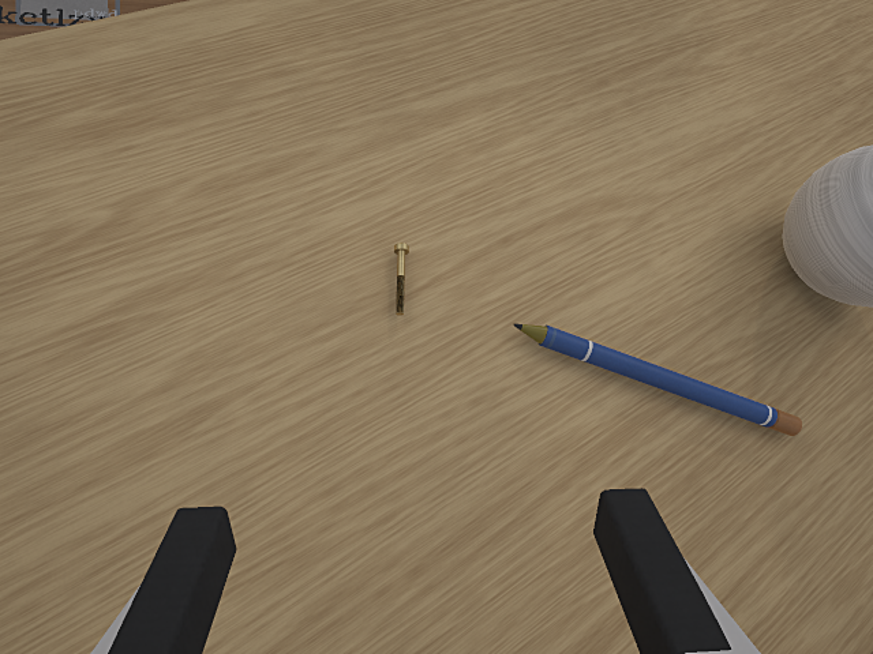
For alignment with the pen at (x=662, y=378), the direction of travel is right.
Your fingertips get to the bolt at (x=400, y=254) if you move the hand 3 millimetres left, 14 millimetres up and 115 millimetres forward.
Lining the jaws up with the spot at pixel (x=588, y=168) requires a translation of 81 millimetres right and 34 millimetres up.
To line up with the spot at pixel (x=662, y=224), the gripper must shift right.
The end effector points straight at the spot at pixel (x=423, y=560) after shifting 2 millimetres right and 63 millimetres down.
Moving straight along its axis, the tool tip reaches the level of the pen at (x=662, y=378) after 93 millimetres.
Relative to the camera, the spot at pixel (x=662, y=224) sits at a depth of 242 millimetres.
